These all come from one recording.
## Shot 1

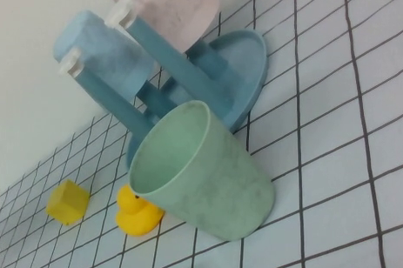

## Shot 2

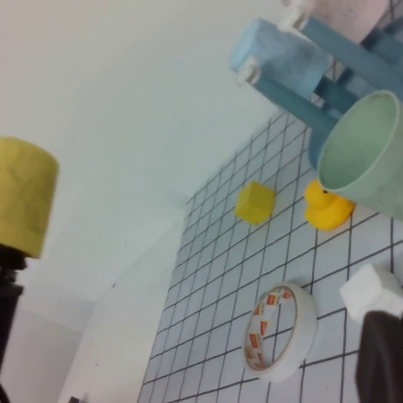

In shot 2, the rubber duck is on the right.
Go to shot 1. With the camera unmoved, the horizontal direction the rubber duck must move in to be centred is right.
